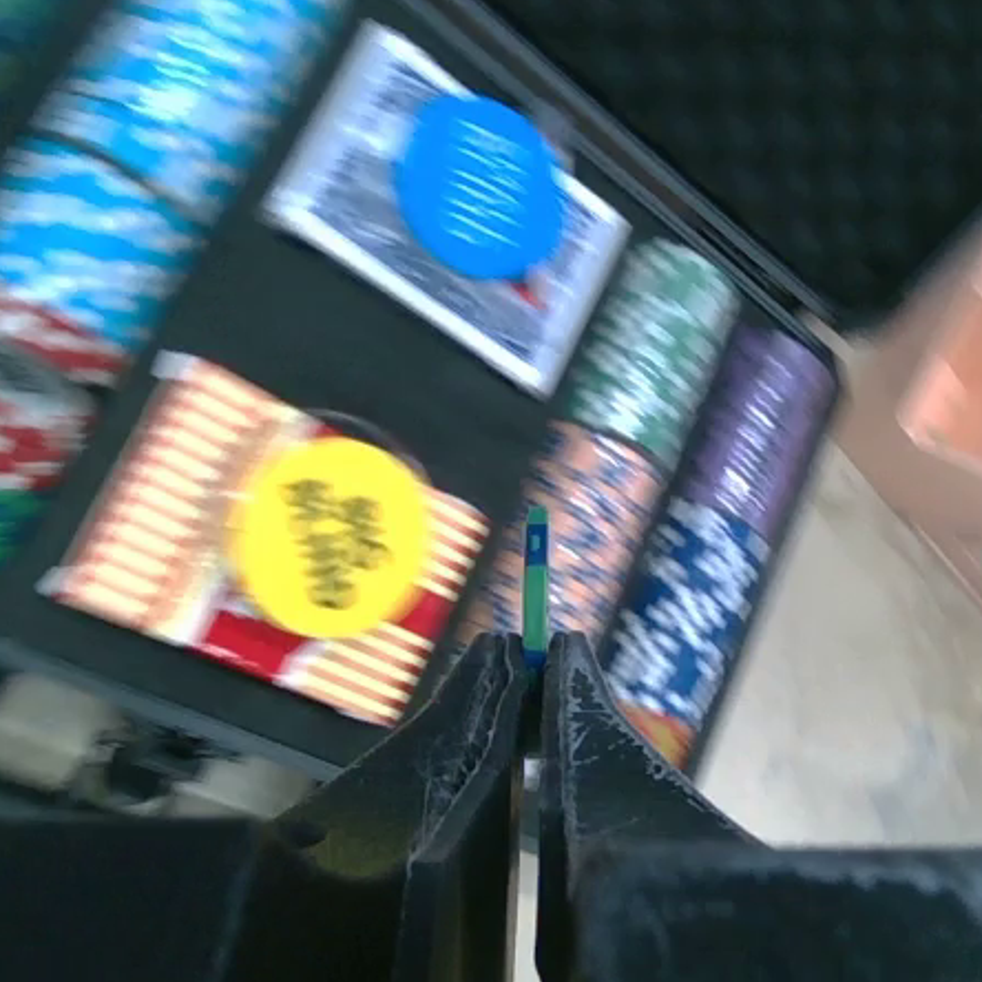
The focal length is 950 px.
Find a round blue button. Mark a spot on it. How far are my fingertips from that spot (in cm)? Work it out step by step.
Where the fingertips would meet: at (537, 656), depth ≈ 14.8 cm
Round blue button: at (478, 189), depth ≈ 25.3 cm
Forward = object depth - fingertip depth = 25.3 - 14.8 = 10.5 cm
Right of the fingertips ≈ -2.1 cm
Down from the fingertips ≈ -10.7 cm
Total distance = √(forward² + right² + down²) = √(10.5² + (-2.1)² + (-10.7)²) = 15.1 cm
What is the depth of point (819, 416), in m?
0.344
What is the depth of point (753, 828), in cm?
41.3
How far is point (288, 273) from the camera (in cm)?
24.8
